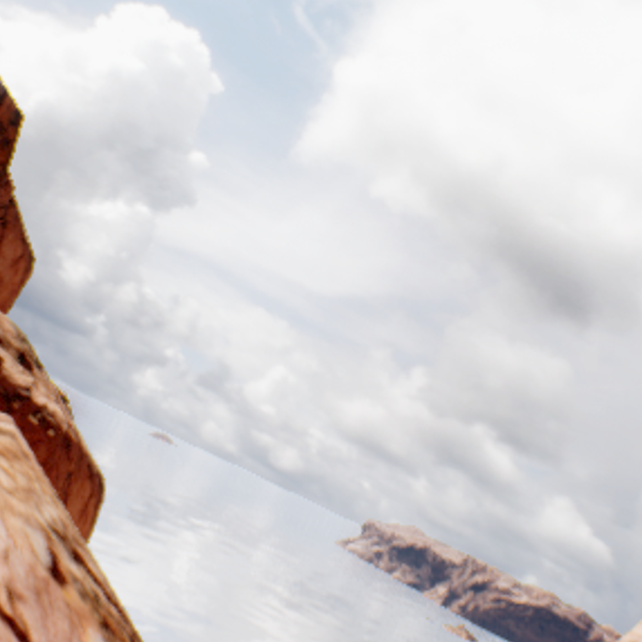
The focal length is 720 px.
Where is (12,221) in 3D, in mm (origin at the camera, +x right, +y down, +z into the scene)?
(-16057, -5531, 37195)

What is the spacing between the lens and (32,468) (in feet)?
33.3

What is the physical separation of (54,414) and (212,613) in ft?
222

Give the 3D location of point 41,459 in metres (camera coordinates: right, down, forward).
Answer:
(-7.54, 3.49, 20.32)

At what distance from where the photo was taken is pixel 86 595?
8.92m

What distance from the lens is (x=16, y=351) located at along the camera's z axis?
79.2ft

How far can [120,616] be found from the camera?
9517 millimetres

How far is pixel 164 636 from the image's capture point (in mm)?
67677

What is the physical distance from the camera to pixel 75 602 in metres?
8.48

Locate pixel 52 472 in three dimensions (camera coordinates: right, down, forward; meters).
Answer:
(-7.59, 4.03, 21.36)

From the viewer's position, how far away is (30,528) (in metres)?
8.67

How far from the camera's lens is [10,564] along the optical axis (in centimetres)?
761

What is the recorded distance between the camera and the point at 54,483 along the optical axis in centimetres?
2177

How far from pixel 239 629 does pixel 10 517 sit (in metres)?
79.7
